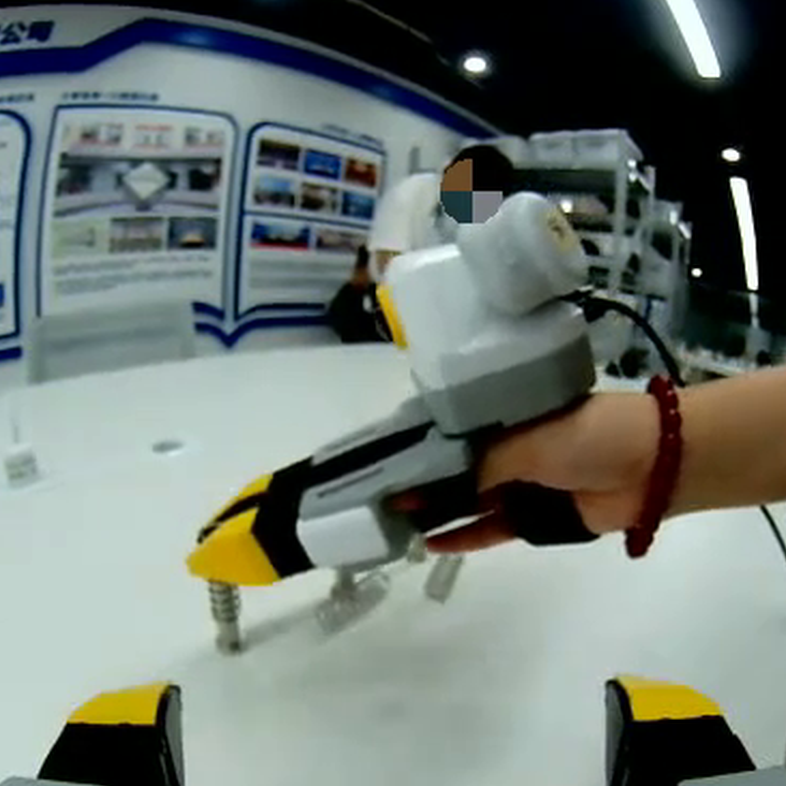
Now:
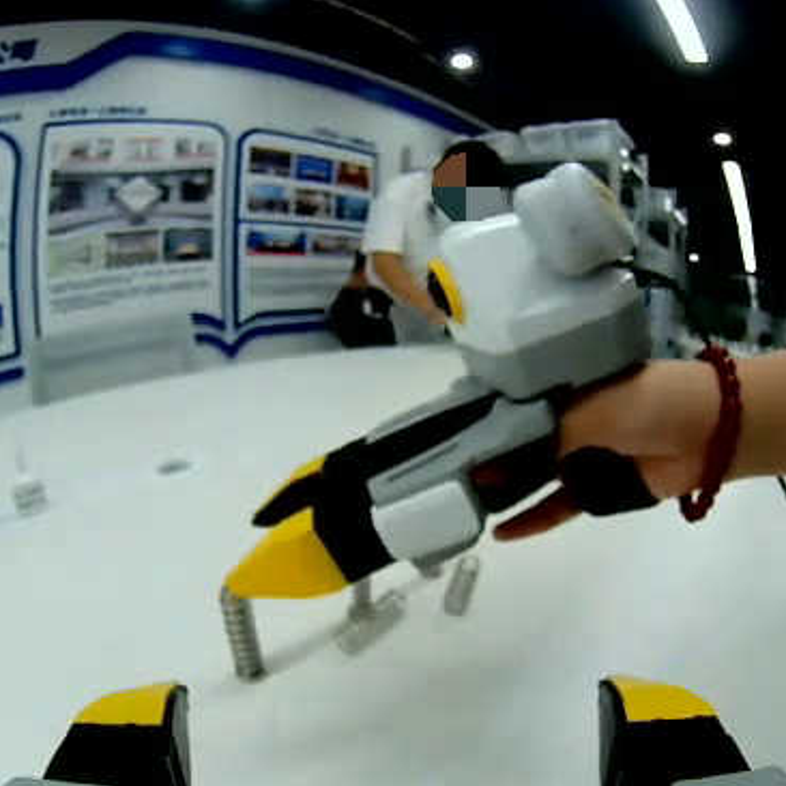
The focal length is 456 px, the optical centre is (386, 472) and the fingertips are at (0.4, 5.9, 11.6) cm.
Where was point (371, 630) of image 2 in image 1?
[353, 609]
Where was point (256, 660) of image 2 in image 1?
[236, 634]
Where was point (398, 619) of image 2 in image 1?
[380, 600]
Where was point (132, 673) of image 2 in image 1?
[115, 646]
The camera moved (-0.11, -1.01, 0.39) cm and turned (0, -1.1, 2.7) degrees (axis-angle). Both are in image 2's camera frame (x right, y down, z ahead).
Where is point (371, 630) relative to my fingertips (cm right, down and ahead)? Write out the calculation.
Match in image 1: (353, 609)
Lens distortion: small
With the camera's turn undone = (353, 609) rotated by (0, 1.1, -2.7) degrees = (368, 610)
Disparity in y = 610 - 630 = -20 px
Pixels from centre = 610 - 472 = 138 px
Depth = (focal length × move down - pixels from centre × move ahead) / disparity = (456 × (-1.01) - 138 × 0.39) / (-20) = (-460.56 - 53.82) / (-20) = -514.38 / (-20) = 25.7 cm
Right of the camera ≈ -0.9 cm
Down from the camera ≈ 9.3 cm
From the fingertips = (right, down, depth) - fingertips = (-0.9, 9.3, 25.7) - (0.4, 5.9, 11.6) = (-1.3, 3.4, 14.1) cm
Would closing now pinch that exact spot? no
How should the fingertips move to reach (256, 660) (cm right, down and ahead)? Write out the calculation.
Match in image 1: (236, 634)
Lens distortion: too large to triangulate
Depth ≈ 21.6 cm
Right of the camera ≈ -6.7 cm
Down from the camera ≈ 9.8 cm
From the fingertips = (right, down, depth) - fingertips = (-6.7, 9.8, 21.6) - (0.4, 5.9, 11.6) = (-7.1, 3.9, 10.0) cm
Would closing now pinch that exact spot? no
